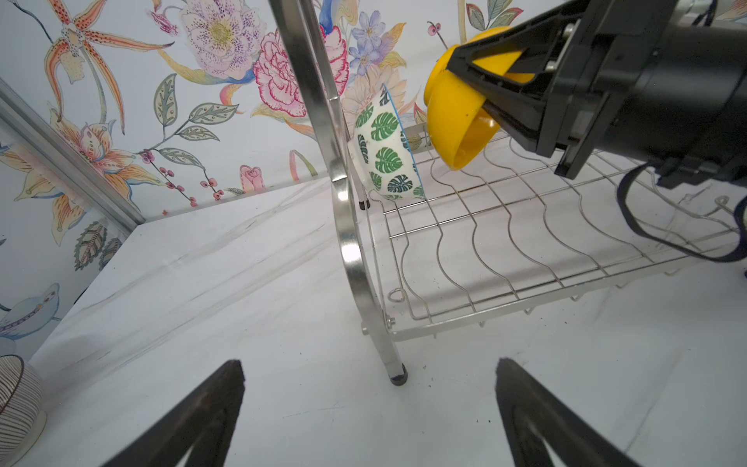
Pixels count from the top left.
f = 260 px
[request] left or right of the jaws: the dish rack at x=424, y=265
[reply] Right.
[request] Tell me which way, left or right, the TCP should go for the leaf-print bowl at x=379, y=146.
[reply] Right.
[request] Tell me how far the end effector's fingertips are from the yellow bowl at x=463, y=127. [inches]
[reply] 6.7 inches.
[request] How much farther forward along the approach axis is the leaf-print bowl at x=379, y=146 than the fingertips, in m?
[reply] 0.183 meters.
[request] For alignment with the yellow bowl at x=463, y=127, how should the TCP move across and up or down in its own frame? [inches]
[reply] 2.8 inches right, 2.5 inches up.
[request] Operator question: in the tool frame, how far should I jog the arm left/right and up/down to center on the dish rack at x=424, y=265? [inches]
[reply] 2.6 inches right, 3.3 inches down.
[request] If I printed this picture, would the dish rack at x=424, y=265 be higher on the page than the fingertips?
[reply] Yes.
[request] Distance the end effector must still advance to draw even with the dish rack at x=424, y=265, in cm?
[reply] 18.9 centimeters.
